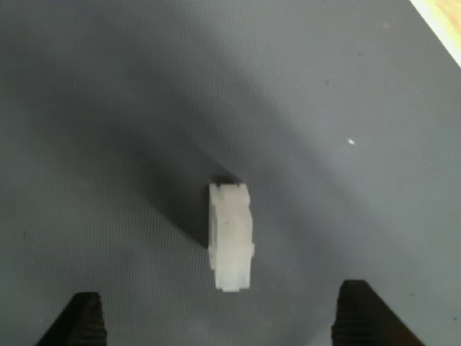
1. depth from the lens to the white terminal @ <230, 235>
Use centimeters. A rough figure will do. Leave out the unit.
14
